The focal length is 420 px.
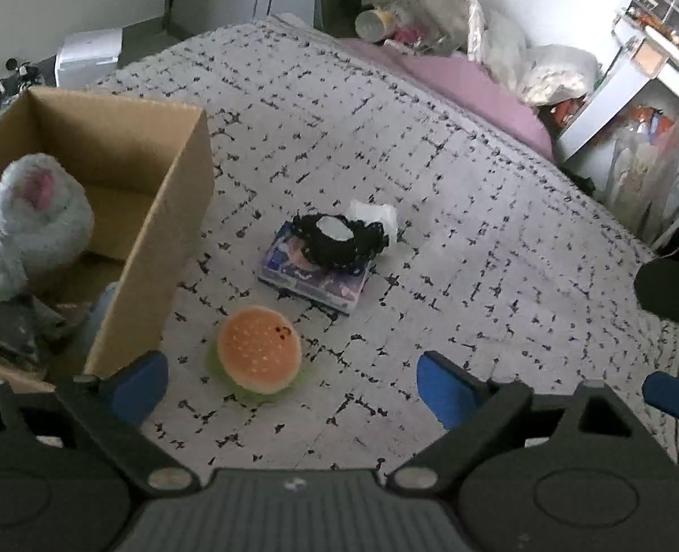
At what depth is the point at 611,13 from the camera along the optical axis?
60.8 centimetres

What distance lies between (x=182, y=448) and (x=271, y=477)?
0.18 metres

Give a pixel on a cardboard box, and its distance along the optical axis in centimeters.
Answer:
[162,230], 20.6 centimeters

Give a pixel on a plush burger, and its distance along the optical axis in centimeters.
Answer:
(258, 356), 23.1 centimeters

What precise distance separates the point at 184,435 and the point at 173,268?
0.10 meters

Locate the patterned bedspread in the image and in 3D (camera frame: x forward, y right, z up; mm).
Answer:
[410, 161], at (405, 72, 113)

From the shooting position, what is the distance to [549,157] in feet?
1.76

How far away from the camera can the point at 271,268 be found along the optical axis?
0.28 meters

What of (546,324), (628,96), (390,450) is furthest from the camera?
(628,96)

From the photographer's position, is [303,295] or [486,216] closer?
[303,295]

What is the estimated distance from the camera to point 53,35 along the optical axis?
0.92m

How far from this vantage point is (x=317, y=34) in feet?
1.76

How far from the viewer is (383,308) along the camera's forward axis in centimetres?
30.5

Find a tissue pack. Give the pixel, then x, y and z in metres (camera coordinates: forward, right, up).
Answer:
[314, 274], at (0.282, -0.017, 0.001)

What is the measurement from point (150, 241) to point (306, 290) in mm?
120

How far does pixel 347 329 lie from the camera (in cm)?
28.4

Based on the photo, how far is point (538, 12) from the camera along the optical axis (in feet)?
2.33

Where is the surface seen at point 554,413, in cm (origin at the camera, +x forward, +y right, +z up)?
(8.6, 5.1, -3.2)

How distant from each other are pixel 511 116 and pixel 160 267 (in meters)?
0.52

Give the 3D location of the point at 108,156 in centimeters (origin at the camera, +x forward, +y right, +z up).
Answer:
(26.9, -17.1, 8.8)

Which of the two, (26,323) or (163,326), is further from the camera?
(163,326)

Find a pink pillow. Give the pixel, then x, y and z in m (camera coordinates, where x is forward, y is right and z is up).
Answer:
[466,88], at (0.547, 0.190, 0.267)
